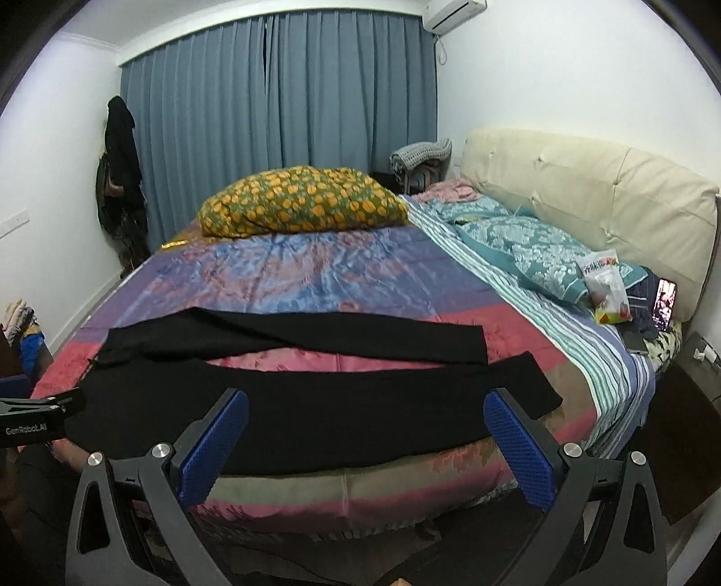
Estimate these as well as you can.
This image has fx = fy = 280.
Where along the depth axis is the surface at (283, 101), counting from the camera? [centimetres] It's about 188.6 cm away.
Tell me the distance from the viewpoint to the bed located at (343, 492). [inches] The bed located at (343, 492) sits about 10.9 in away.
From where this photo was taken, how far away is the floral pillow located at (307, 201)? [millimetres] About 1071 mm.
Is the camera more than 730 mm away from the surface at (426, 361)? No
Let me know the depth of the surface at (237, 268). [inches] Looks like 32.6 in.
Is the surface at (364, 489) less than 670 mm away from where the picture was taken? Yes
